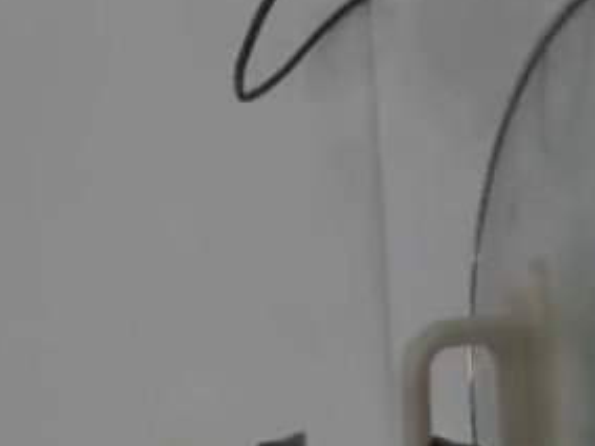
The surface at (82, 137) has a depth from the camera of 0.559 m.
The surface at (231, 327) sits 0.552 m from the camera.
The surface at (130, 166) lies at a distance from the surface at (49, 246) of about 0.089 m.
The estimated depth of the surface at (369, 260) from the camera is 0.569 m.
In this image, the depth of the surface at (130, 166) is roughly 0.560 m.
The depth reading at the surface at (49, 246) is 0.547 m.
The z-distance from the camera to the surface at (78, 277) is 0.546 m.
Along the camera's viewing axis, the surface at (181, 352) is 0.547 m out.
